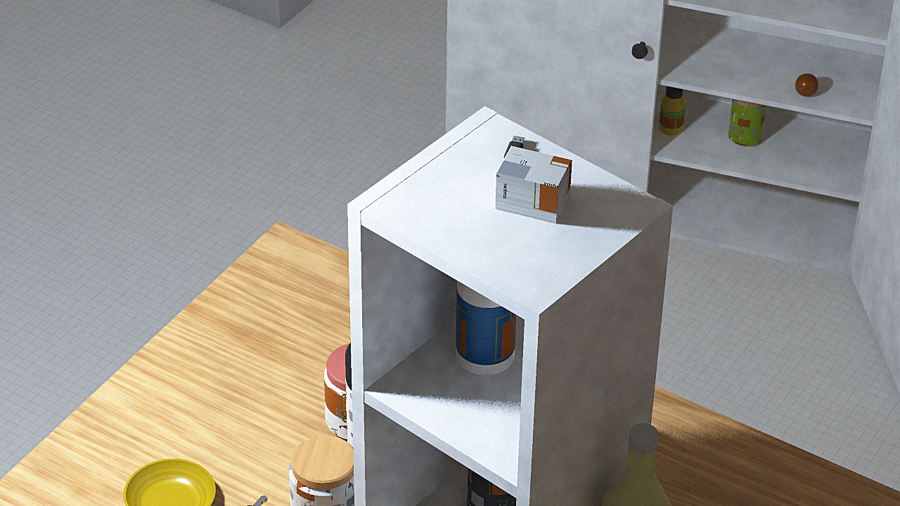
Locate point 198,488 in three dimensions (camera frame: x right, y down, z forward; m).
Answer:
(-0.300, 0.280, 2.697)

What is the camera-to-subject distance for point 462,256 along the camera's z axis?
2231 millimetres

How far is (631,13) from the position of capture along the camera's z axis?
12.460ft

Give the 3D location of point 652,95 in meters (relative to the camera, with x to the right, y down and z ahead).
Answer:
(0.349, -0.272, 3.893)

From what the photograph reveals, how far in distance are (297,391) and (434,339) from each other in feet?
1.221

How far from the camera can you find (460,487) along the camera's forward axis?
2689 millimetres

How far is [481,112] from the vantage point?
2.406 metres

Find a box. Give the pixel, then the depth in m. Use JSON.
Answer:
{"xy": [533, 184], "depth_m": 2.248}

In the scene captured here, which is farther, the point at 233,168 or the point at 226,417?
the point at 233,168

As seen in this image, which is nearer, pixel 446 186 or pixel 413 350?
pixel 446 186

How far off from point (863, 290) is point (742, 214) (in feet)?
0.965

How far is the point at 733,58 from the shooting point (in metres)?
3.935

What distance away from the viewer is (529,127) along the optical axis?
4022 mm

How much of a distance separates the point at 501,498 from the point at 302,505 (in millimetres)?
229

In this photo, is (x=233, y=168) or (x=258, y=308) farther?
(x=233, y=168)

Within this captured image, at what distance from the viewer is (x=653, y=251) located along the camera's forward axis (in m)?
2.306

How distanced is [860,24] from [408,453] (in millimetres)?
1475

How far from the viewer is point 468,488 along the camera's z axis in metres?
2.623
